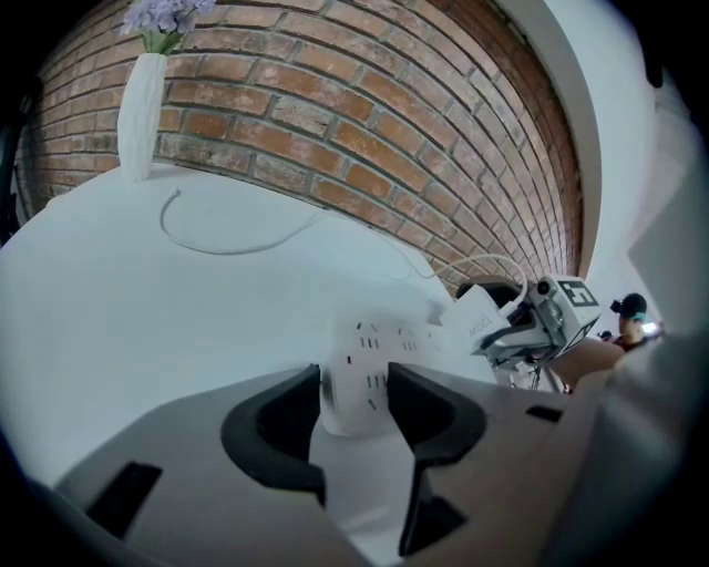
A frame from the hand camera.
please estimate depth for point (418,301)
~276 millimetres
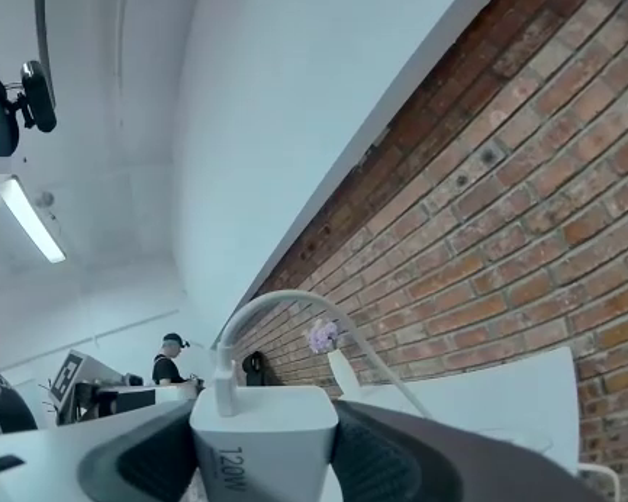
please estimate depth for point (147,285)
~2584 millimetres
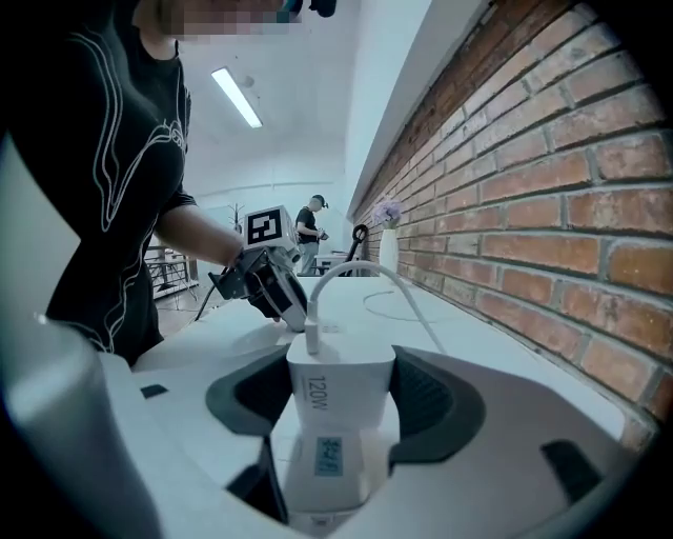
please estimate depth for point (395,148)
~725 millimetres
